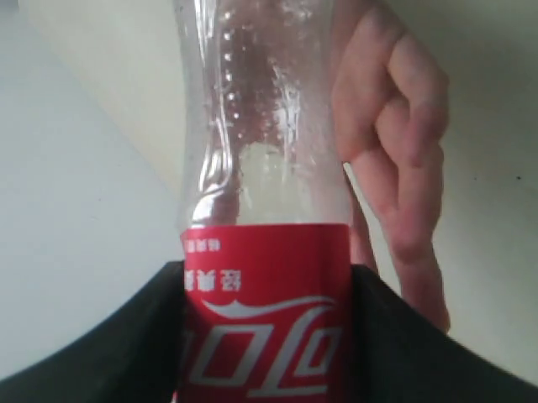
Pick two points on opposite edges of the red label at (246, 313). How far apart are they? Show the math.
True size ≈ 3.8 cm
Edges: (187, 313), (348, 313)
Size in pixels = 348 − 187 = 161 px
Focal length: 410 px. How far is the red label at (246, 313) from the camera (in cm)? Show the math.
Depth = focal length × true size / size in pixels = 410 × 3.8 / 161 = 9.7 cm
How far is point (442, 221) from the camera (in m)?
0.277
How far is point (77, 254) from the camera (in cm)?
47.3
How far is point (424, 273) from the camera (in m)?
0.148
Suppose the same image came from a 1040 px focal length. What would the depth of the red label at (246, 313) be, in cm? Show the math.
Depth = focal length × true size / size in pixels = 1040 × 3.8 / 161 = 24.5 cm
